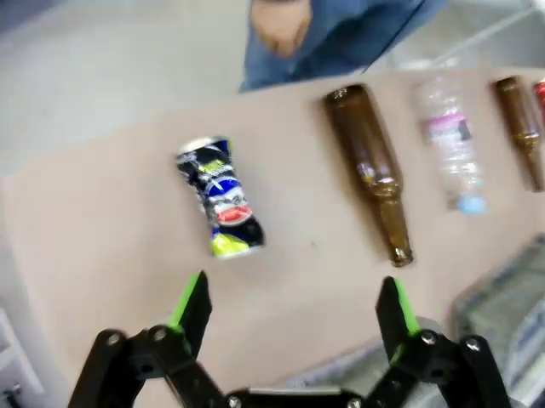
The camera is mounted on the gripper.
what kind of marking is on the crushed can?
It has a multicoloured printed graphic with blue, white, red and yellow-green patches on a dark background.
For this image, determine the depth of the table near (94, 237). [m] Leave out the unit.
0.268
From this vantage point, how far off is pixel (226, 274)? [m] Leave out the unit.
0.300
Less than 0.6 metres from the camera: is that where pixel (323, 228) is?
Yep
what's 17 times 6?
17 times 6 is 102.
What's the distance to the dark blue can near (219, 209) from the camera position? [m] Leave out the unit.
0.273
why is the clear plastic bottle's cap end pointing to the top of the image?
It isn't, the cap end points toward the bottom.
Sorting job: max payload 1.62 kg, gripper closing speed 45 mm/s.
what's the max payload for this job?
The max payload is 1.62 kg.
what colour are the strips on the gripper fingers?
The strips on the gripper fingers are bright green.
